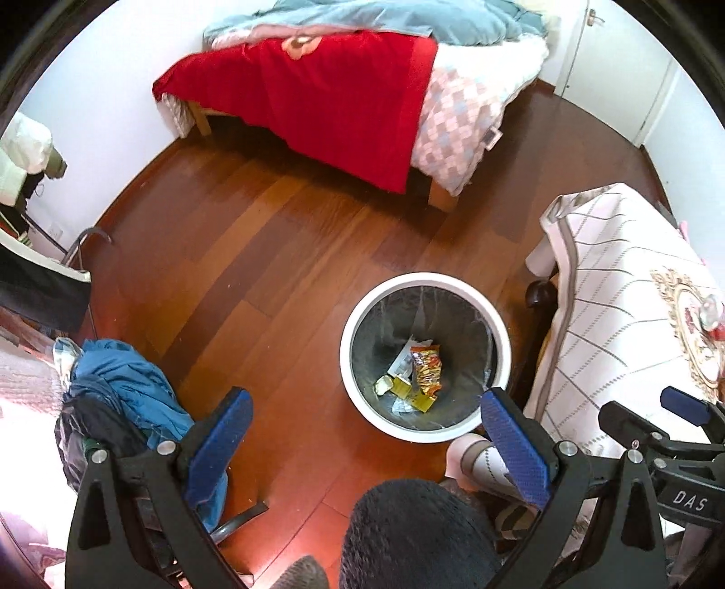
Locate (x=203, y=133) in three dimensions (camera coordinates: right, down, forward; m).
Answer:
(-0.907, -0.974, 1.130)

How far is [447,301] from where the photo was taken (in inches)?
17.40

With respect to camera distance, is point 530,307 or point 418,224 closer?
point 530,307

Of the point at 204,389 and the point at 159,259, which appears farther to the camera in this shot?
the point at 159,259

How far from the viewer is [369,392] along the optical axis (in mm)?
488

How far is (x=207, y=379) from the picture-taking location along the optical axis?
63.6 cm

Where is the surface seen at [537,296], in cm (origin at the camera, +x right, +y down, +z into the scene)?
(46.4, -3.2, 65.0)

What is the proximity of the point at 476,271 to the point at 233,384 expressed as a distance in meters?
0.714

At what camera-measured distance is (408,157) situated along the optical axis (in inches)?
24.58

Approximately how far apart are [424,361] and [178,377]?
65.9 cm

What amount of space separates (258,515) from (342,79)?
106.2 centimetres

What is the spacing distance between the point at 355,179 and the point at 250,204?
376 mm

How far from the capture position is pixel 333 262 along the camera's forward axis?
2.482 feet

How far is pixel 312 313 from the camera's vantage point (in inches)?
27.55

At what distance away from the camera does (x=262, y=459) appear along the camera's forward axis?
1.832ft

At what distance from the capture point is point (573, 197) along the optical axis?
0.463 metres

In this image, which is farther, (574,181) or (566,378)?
(574,181)

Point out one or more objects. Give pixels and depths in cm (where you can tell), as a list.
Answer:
- wooden floor (254, 236): 80.8 cm
- yellow packet (405, 388): 57.4 cm
- rumpled blue garment (127, 390)
- wooden bed (345, 104): 58.0 cm
